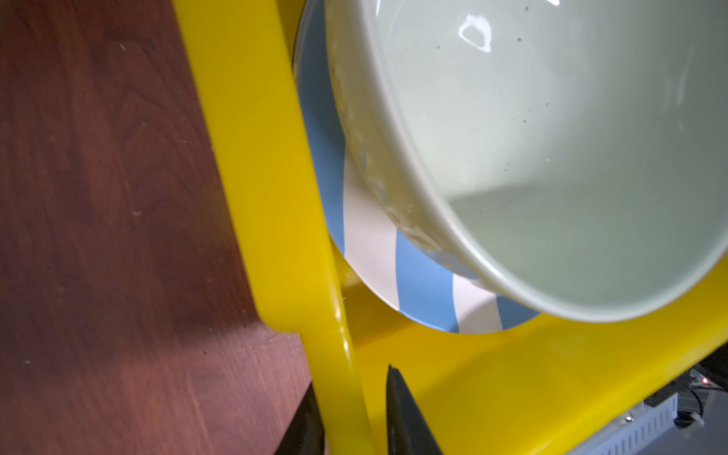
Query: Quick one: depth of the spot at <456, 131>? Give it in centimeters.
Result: 11.3
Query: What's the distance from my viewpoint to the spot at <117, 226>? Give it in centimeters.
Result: 12.7
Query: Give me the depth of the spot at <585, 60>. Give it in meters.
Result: 0.105
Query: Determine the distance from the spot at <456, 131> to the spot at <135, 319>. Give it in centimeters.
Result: 18.1
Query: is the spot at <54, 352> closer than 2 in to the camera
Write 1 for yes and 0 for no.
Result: 0
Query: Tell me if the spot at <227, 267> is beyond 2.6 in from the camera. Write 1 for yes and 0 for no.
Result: 1
